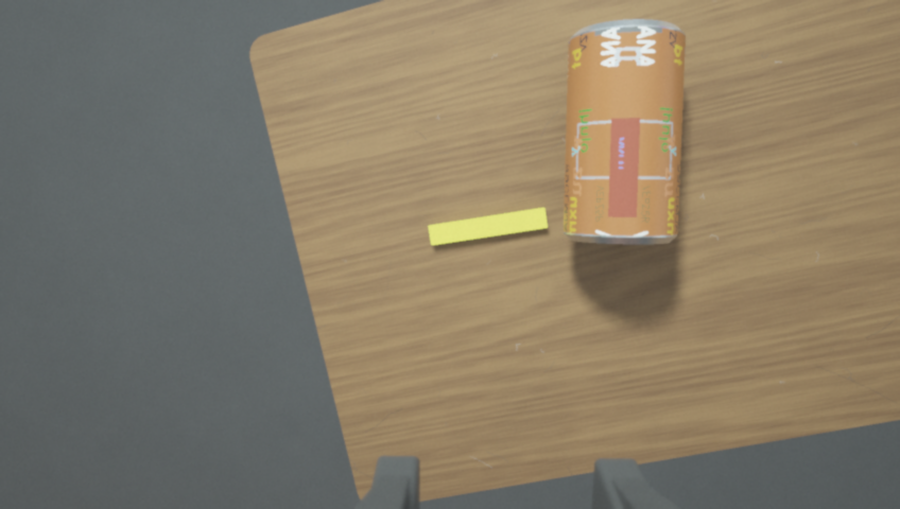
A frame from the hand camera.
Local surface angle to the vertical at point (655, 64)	69 deg
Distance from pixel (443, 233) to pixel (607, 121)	13 cm
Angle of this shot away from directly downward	9 deg
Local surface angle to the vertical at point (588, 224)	51 deg
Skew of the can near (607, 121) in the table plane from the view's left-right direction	89 deg
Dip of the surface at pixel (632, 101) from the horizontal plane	0 deg
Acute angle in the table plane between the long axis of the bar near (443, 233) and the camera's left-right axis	9 deg
